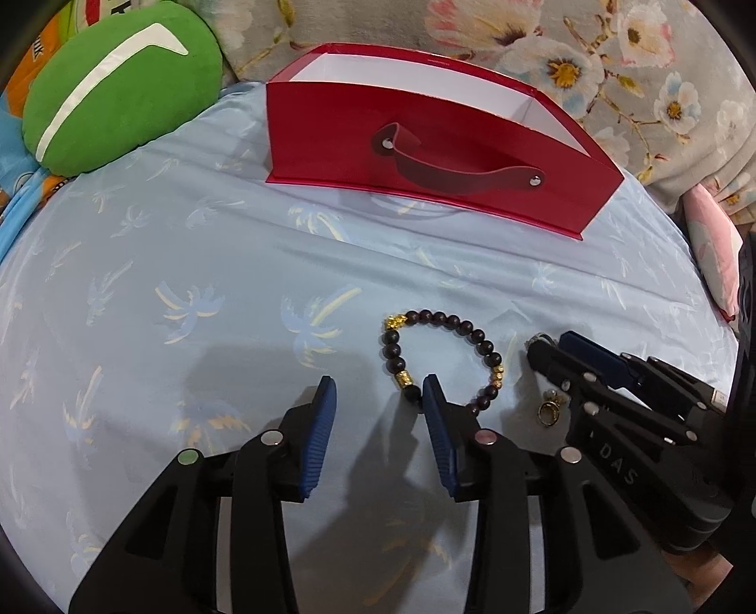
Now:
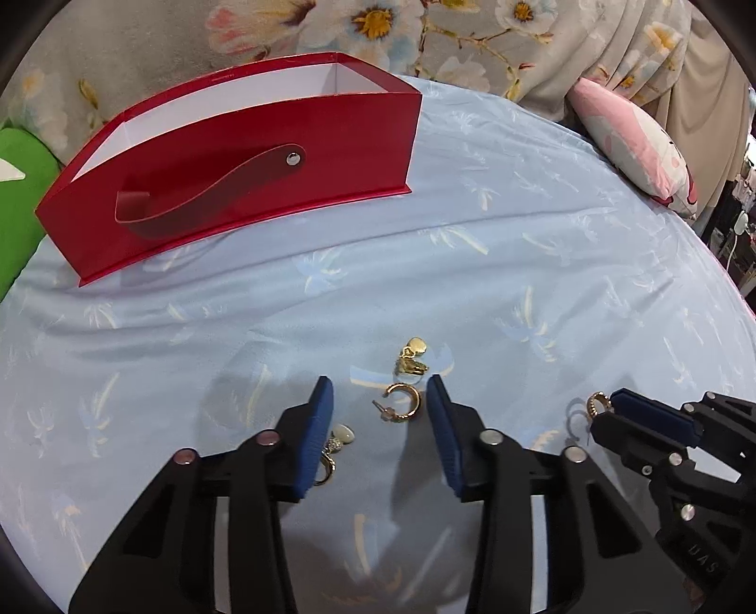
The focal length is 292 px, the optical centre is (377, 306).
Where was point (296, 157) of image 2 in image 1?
[537, 181]
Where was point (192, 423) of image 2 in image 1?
[453, 360]
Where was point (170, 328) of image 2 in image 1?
[422, 270]
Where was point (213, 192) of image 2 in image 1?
[485, 177]
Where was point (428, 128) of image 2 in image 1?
hidden
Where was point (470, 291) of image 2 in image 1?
[619, 331]
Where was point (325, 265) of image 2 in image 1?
[543, 274]
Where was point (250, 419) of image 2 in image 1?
[504, 369]
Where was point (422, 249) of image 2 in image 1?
[595, 290]
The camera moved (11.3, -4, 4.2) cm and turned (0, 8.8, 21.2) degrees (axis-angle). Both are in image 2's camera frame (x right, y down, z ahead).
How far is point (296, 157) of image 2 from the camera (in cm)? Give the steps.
Same point in image 1: (537, 181)
Lens distortion: too large to triangulate
Depth by eye ~ 17.9 cm
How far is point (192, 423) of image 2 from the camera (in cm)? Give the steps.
Same point in image 1: (453, 360)
Lens distortion: too large to triangulate
Depth by eye ~ 11.0 cm
